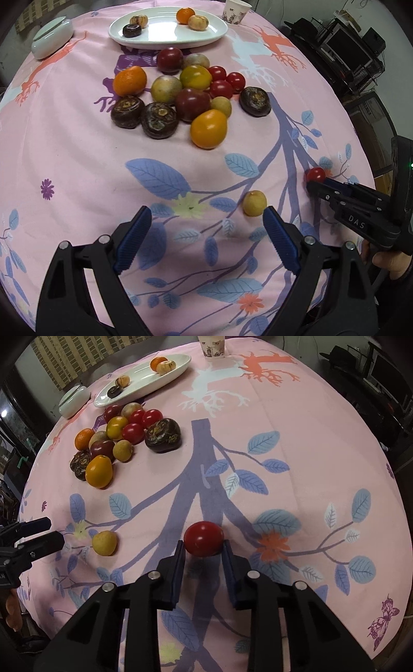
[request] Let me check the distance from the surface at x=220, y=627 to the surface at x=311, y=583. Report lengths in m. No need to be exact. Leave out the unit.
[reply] 0.09
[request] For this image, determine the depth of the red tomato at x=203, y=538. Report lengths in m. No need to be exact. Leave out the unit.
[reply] 0.11
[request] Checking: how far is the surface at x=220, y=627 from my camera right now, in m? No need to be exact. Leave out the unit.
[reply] 0.10
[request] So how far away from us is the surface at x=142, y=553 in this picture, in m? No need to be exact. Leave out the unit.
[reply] 0.14
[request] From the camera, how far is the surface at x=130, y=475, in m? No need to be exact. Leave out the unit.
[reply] 0.18
